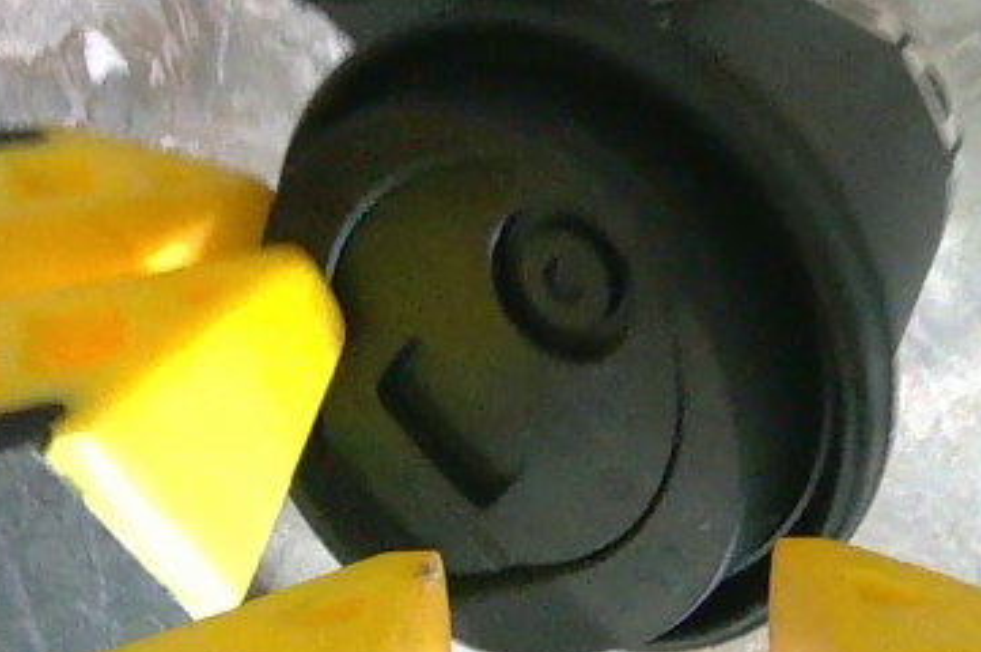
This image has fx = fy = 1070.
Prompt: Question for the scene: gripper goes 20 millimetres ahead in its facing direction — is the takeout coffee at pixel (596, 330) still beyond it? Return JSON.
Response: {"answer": true}

